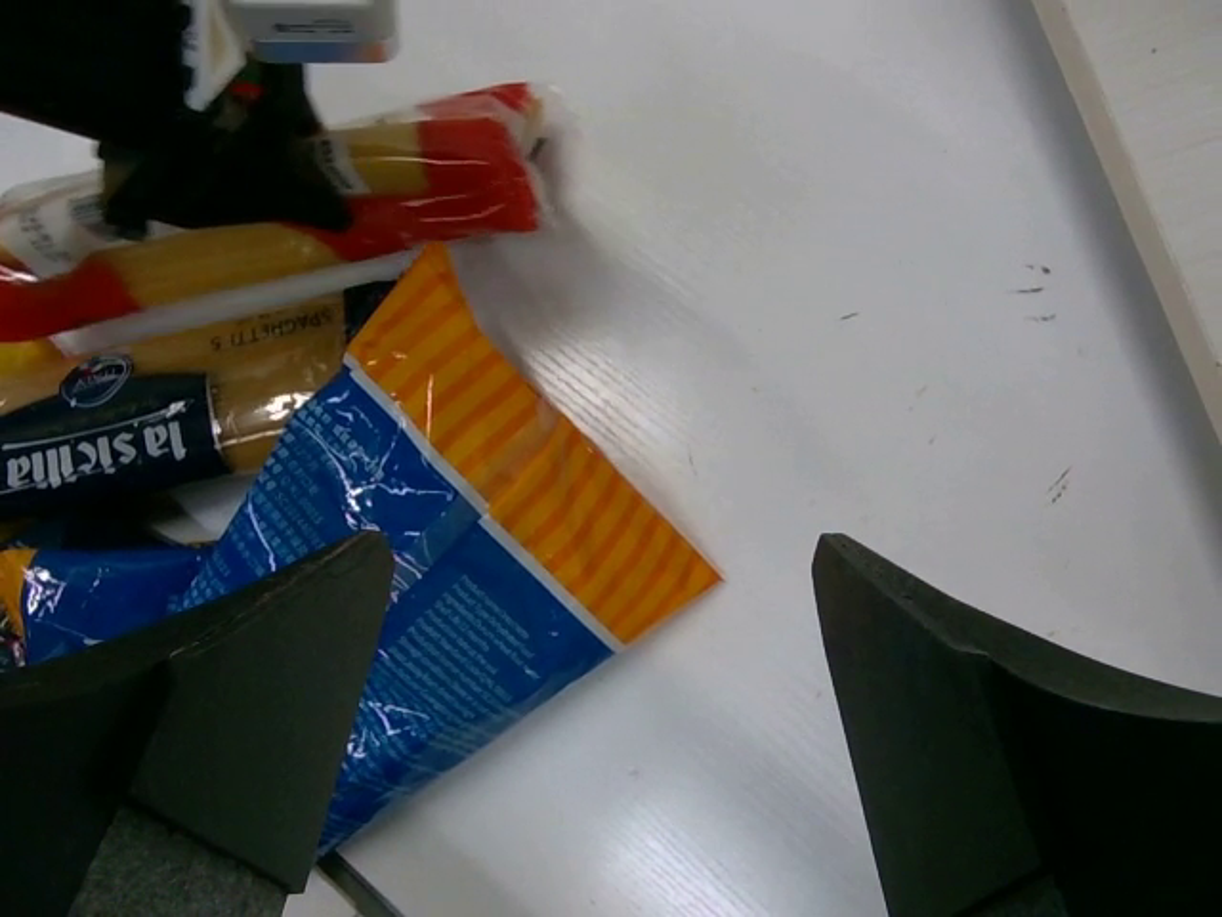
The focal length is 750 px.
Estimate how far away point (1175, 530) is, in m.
0.313
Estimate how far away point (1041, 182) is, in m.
0.335
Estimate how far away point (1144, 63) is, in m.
0.266
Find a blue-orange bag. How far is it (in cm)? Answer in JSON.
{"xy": [438, 574], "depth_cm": 28.0}
